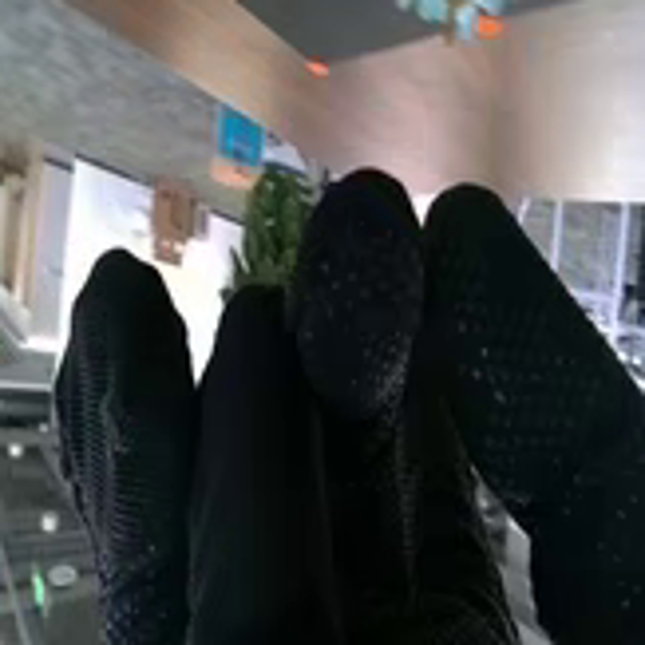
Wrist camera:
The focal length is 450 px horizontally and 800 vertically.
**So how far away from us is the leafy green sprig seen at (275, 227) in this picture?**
222.2 cm.

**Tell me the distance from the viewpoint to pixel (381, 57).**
28.3 cm.

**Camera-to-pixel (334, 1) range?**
24.2 cm.

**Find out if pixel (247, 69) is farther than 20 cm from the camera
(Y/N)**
Y.

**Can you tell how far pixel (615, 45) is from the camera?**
22.6 cm.

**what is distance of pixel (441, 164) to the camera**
43.9 cm.

